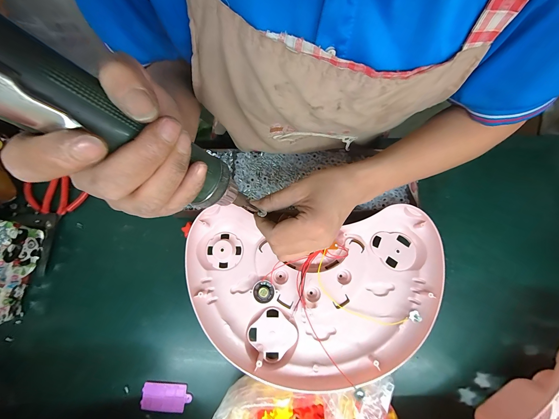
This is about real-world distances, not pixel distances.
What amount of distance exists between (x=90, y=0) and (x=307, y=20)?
204 mm

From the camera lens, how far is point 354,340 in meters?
0.319

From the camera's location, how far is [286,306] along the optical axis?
32.9 cm

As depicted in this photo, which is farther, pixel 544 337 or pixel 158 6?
pixel 544 337

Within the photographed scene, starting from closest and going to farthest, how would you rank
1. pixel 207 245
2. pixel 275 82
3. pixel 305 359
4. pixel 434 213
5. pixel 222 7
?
pixel 222 7, pixel 275 82, pixel 305 359, pixel 207 245, pixel 434 213

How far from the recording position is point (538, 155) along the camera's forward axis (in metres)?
0.437

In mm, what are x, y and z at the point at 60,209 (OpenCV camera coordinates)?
(-361, 1, 393)

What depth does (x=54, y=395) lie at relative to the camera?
1.163 ft

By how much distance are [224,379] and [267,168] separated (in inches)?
12.34

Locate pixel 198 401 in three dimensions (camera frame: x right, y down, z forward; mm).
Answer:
(-114, 270, 335)

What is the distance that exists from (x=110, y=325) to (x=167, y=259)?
134 millimetres

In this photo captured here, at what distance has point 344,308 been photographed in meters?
0.327

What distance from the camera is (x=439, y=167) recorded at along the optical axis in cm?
29.3

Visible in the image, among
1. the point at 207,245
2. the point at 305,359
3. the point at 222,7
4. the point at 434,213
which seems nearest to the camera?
the point at 222,7

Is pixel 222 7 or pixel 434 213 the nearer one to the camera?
pixel 222 7

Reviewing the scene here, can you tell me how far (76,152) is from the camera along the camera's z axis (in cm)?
10.3

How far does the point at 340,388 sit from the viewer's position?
0.925ft

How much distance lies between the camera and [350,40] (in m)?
0.189

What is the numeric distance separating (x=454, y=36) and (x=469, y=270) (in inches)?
14.22

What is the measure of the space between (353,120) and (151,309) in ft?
1.278

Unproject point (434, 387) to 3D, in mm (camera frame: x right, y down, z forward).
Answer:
(225, 259, 347)

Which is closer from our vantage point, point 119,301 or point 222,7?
point 222,7

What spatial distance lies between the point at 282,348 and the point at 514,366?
0.347 m
